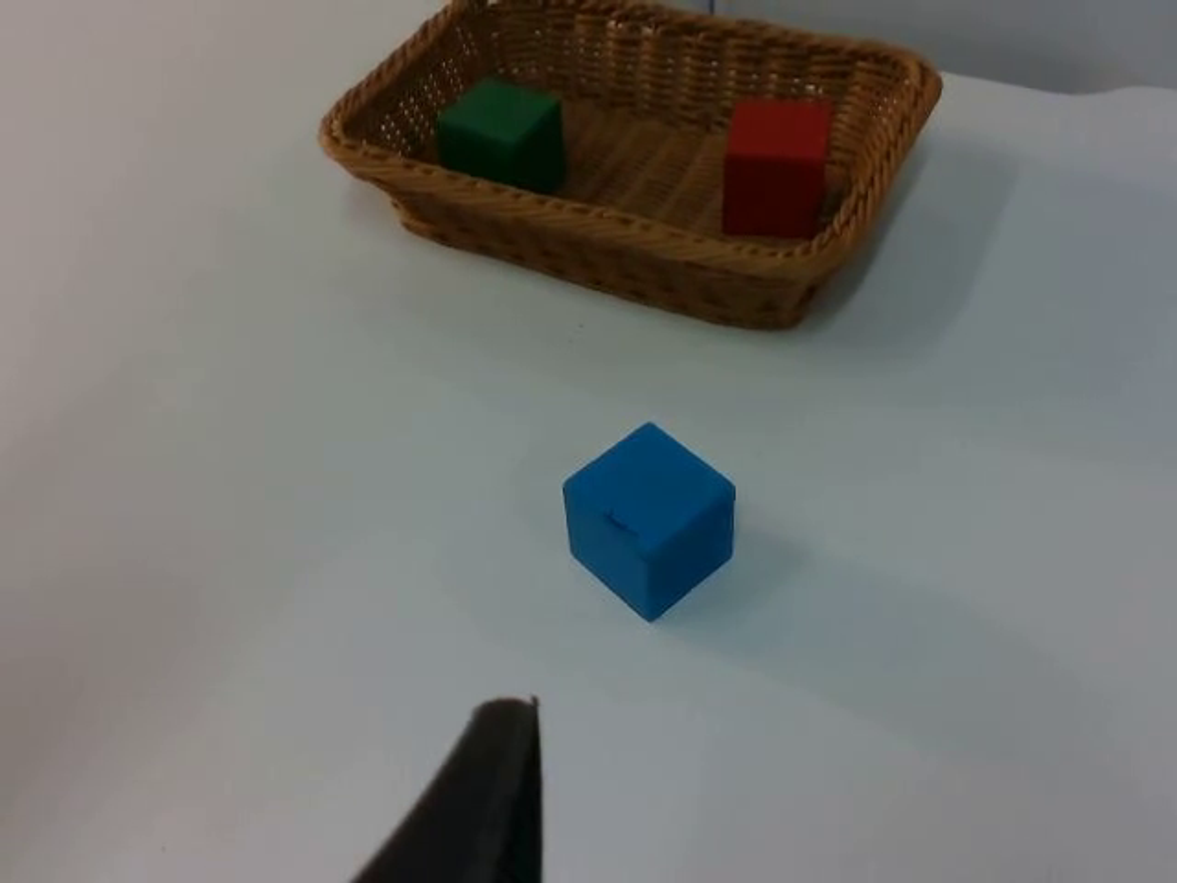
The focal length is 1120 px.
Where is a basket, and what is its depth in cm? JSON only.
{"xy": [648, 78], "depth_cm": 66.4}
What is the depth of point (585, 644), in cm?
45.1
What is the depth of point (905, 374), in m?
0.538
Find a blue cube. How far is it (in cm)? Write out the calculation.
Position in the image: (648, 506)
Endpoints: (589, 568), (711, 467)
Span in the image = √((711 − 589)² + (568 − 467)²) = 158 px
Actual span ≈ 6.7 cm
Depth = focal length × actual span ÷ span in the image = 1120 × 6.7 ÷ 158 = 47.5 cm
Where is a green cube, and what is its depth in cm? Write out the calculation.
Position in the image: (501, 137)
Endpoints: (440, 115), (564, 149)
Span in the image = √((564 − 440)² + (149 − 115)²) = 129 px
Actual span ≈ 6.9 cm
Depth = focal length × actual span ÷ span in the image = 1120 × 6.9 ÷ 129 = 59.9 cm
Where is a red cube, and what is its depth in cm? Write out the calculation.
Position in the image: (778, 138)
Endpoints: (772, 235), (781, 99)
Span in the image = √((781 − 772)² + (235 − 99)²) = 136 px
Actual span ≈ 6.8 cm
Depth = focal length × actual span ÷ span in the image = 1120 × 6.8 ÷ 136 = 56.0 cm
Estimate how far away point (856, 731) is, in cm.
42.0
